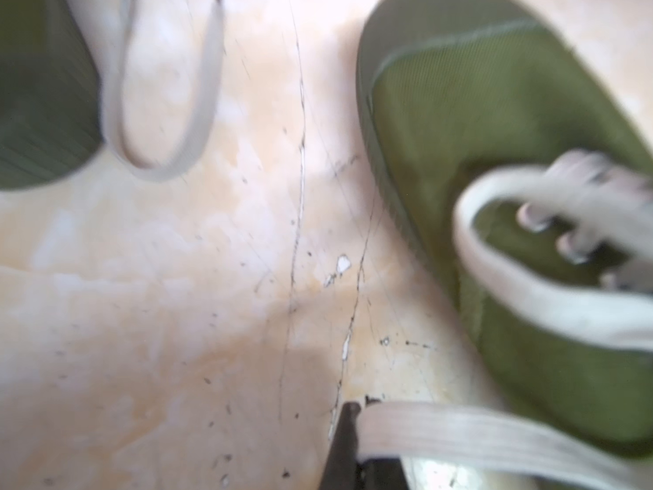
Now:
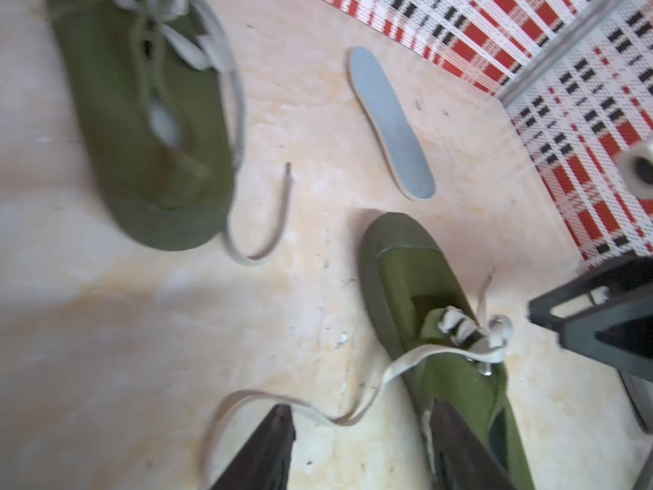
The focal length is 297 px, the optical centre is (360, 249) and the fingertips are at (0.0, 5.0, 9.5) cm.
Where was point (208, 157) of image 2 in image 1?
out of view
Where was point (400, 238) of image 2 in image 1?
[423, 29]
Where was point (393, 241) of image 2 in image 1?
[404, 41]
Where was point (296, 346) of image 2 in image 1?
[252, 292]
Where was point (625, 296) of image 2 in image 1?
out of view
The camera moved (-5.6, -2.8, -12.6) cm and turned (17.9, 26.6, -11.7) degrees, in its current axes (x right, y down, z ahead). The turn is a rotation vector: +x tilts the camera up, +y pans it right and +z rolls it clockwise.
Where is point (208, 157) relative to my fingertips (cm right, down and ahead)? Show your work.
Same point in image 1: out of view, so can't triangulate
Estimated depth: about 17.3 cm
Right of the camera: about -8.9 cm
Down from the camera: about -5.1 cm
Offset = (right, down, depth) - fingertips = (-8.9, -5.1, 17.3) - (0.0, 5.0, 9.5) = (-8.9, -10.1, 7.8) cm
Is that point where the fingertips would close? no
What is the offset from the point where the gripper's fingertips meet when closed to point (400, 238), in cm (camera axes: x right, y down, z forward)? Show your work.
Same point in image 1: (423, 29)
Lens distortion: small
Corrected for the turn = (423, 29) rotated by (-17.9, -26.6, 11.7) degrees = (312, 152)
Disparity in x = 312 - 400 = -88 px
Pixels from centre = 312 - 360 = -48 px
Depth = (focal length * move right - pixels from centre * move ahead) / disparity = (297 * (-5.6) - (-48) * (-12.6)) / (-88) = (-1663.2 - 604.8) / (-88) = -2268 / (-88) = 25.8 cm
Right of the camera = (x - centre x) * depth / focal length = (400 - 360) * 25.8 / 297 = 3.5 cm
Down from the camera = (y - centre y) * depth / focal length = (238 - 249) * 25.8 / 297 = -1.0 cm
Offset = (right, down, depth) - fingertips = (3.5, -1.0, 25.8) - (0.0, 5.0, 9.5) = (3.5, -6.0, 16.3) cm
Is that point where the fingertips would close? no
